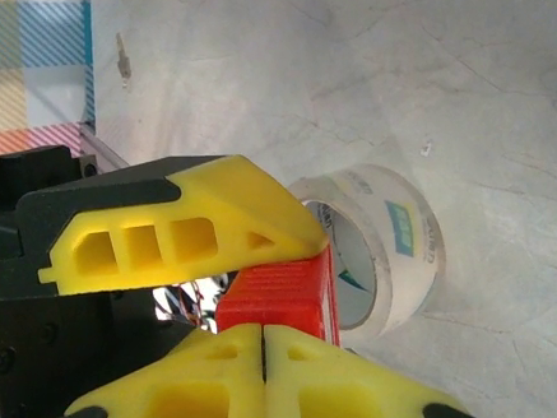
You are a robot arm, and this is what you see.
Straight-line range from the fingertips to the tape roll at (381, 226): 0.183 metres.
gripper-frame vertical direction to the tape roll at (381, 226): Down.
